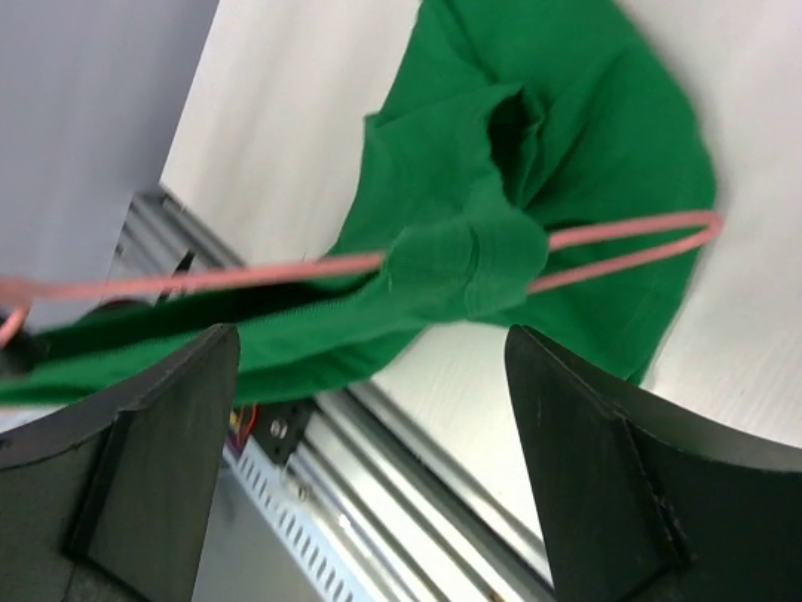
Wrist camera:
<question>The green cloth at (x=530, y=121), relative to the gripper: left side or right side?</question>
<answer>right</answer>
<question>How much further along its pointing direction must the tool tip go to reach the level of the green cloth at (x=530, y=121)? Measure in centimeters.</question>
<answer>19.8 cm</answer>
